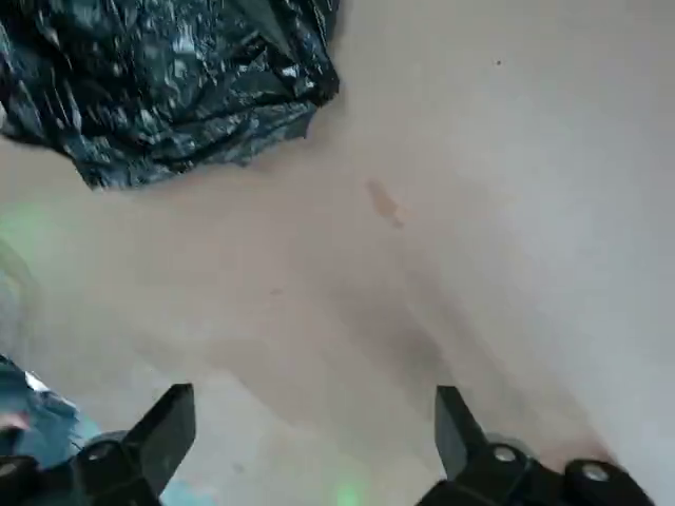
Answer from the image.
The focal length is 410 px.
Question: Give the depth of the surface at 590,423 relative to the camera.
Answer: Maybe 0.685m.

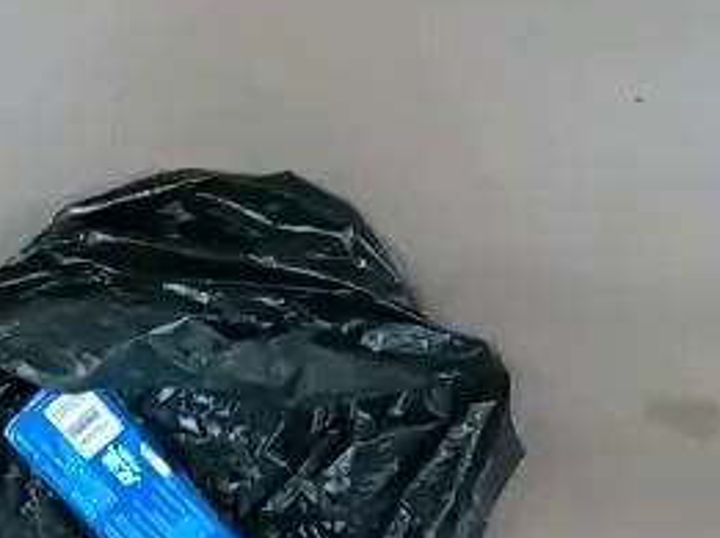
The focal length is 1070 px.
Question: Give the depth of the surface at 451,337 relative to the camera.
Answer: Maybe 0.599m.

